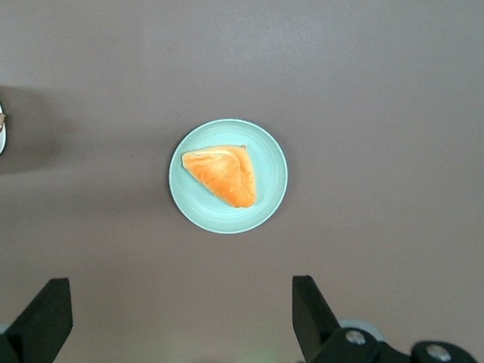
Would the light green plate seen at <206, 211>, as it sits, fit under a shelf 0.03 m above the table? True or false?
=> true
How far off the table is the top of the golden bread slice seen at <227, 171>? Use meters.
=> 0.04
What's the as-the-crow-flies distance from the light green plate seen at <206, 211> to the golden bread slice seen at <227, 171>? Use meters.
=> 0.09
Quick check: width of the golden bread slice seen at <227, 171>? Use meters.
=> 0.09
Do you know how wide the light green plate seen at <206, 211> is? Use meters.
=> 0.20
